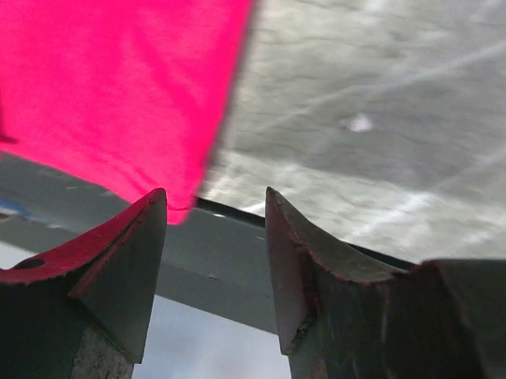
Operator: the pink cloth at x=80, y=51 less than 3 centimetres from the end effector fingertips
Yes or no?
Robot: no
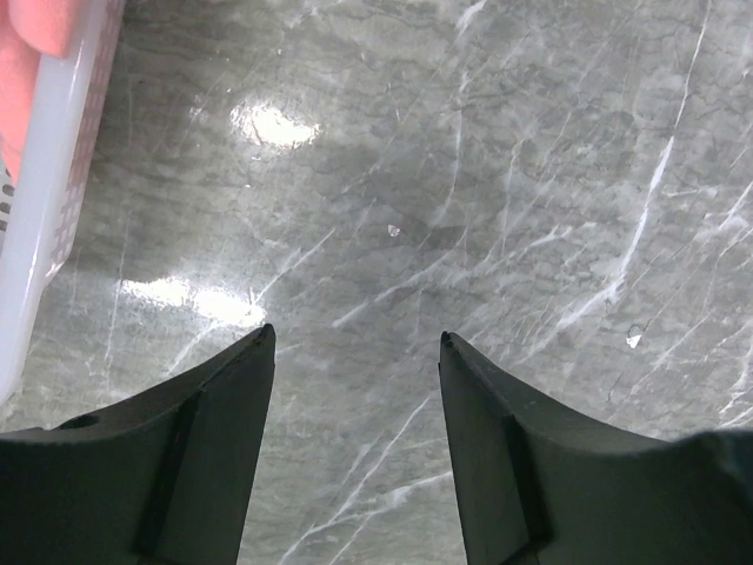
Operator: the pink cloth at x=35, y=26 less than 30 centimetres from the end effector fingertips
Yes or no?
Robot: yes
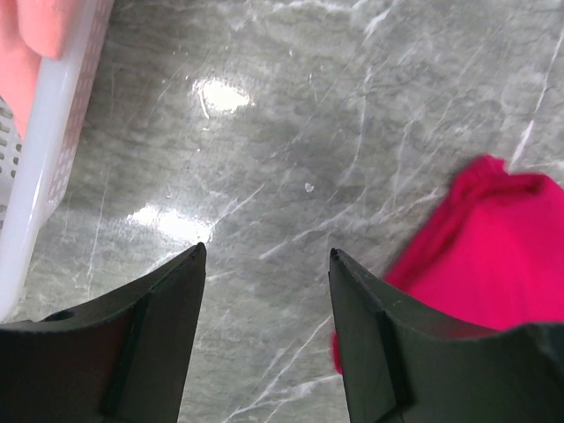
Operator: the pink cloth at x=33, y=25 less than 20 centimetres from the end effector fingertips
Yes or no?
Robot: yes
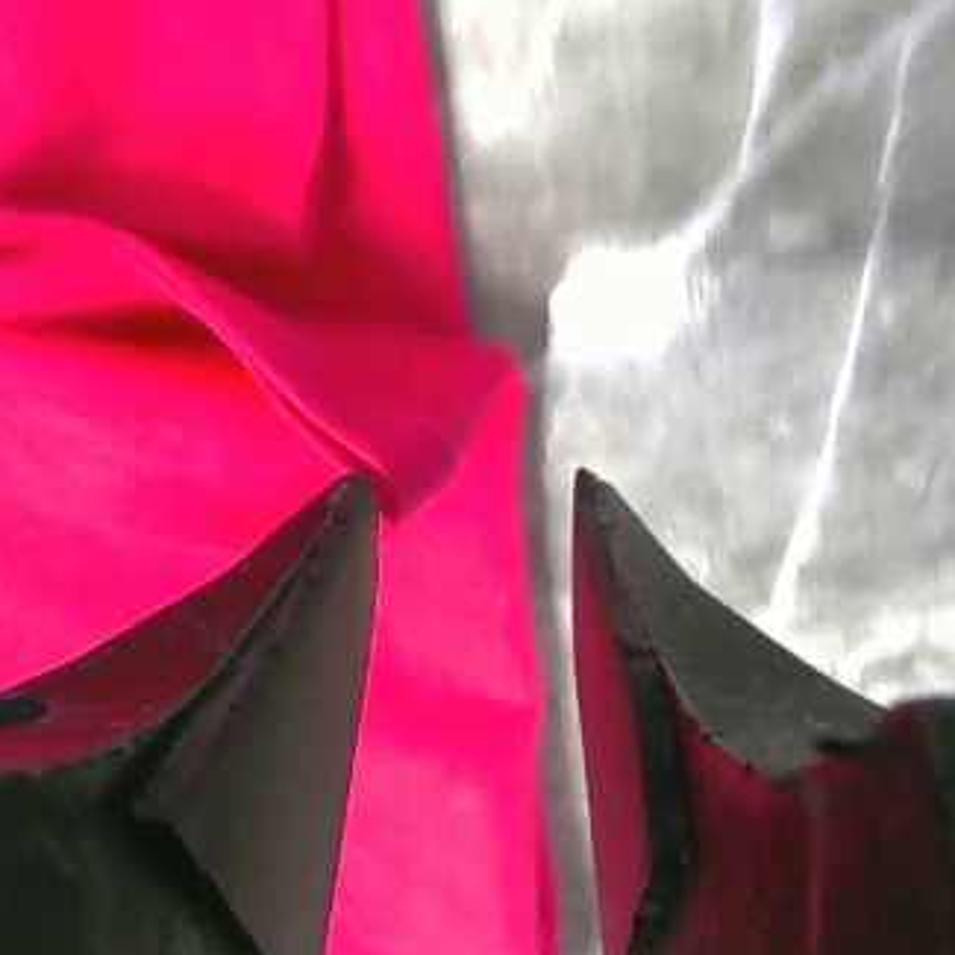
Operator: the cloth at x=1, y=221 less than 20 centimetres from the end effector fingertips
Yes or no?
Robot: yes
